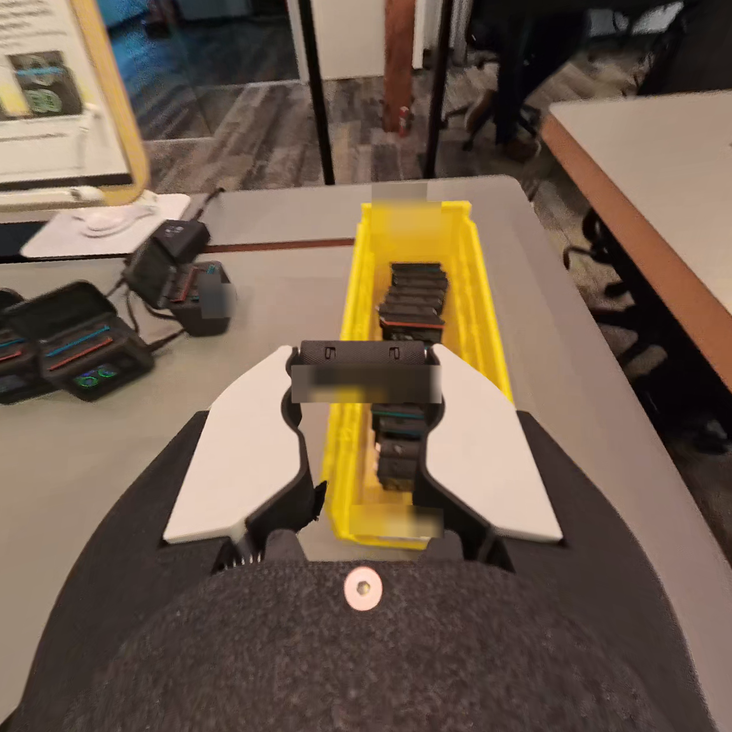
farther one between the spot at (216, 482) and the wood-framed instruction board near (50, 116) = wood-framed instruction board near (50, 116)
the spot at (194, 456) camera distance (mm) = 76
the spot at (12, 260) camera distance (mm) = 486
